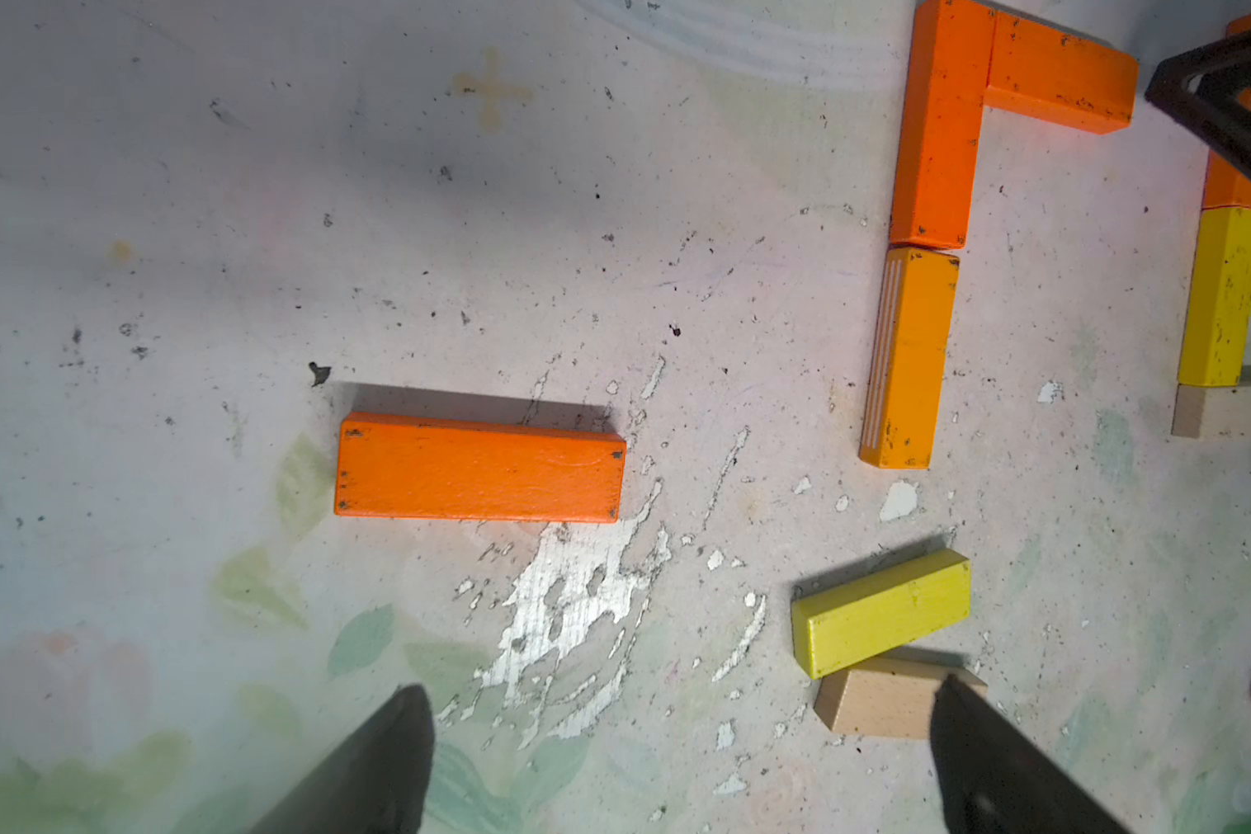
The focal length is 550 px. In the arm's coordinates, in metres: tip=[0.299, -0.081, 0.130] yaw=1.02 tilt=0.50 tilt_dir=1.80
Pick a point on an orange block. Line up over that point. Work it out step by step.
Orange block: at (420, 468)
Spot straight below the gripper: (572, 496)
Gap right in the image ≈ -0.047 m
Gap up in the image ≈ 0.014 m
Image right, in the arm's axes = (cos(yaw), sin(yaw)) = (cos(1.02), sin(1.02)) = (0.523, 0.852)
Image up, in the arm's axes = (-sin(yaw), cos(yaw)) = (-0.852, 0.523)
Move = gap right · image right + gap up · image up = -0.047 · (0.523, 0.852) + 0.014 · (-0.852, 0.523) = (-0.037, -0.033) m
New position = tip + move = (0.299, -0.081) + (-0.037, -0.033) = (0.262, -0.114) m
Distance to move = √((-0.037)² + (-0.033)²) = 0.050 m
Lined up to begin with (within 0.02 m)? 0.050 ≥ 0.02, so no
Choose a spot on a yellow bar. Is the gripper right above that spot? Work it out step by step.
Yellow bar: at (904, 602)
Spot straight below the gripper: (572, 496)
Gap right in the image ≈ 0.147 m
Gap up in the image ≈ -0.064 m
Image right, in the arm's axes = (cos(yaw), sin(yaw)) = (cos(1.02), sin(1.02)) = (0.523, 0.852)
Image up, in the arm's axes = (-sin(yaw), cos(yaw)) = (-0.852, 0.523)
Move = gap right · image right + gap up · image up = 0.147 · (0.523, 0.852) + (-0.064) · (-0.852, 0.523) = (0.131, 0.092) m
New position = tip + move = (0.299, -0.081) + (0.131, 0.092) = (0.430, 0.011) m
Distance to move = √(0.131² + 0.092²) = 0.160 m
Lined up (within 0.02 m)? 0.160 ≥ 0.02, so no
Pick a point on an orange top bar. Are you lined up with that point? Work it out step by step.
Orange top bar: at (954, 25)
Spot straight below the gripper: (572, 496)
Gap right in the image ≈ 0.152 m
Gap up in the image ≈ 0.163 m
Image right, in the arm's axes = (cos(yaw), sin(yaw)) = (cos(1.02), sin(1.02)) = (0.523, 0.852)
Image up, in the arm's axes = (-sin(yaw), cos(yaw)) = (-0.852, 0.523)
Move = gap right · image right + gap up · image up = 0.152 · (0.523, 0.852) + 0.163 · (-0.852, 0.523) = (-0.059, 0.215) m
New position = tip + move = (0.299, -0.081) + (-0.059, 0.215) = (0.240, 0.134) m
Distance to move = √((-0.059)² + 0.215²) = 0.223 m
Lined up (within 0.02 m)? 0.223 ≥ 0.02, so no
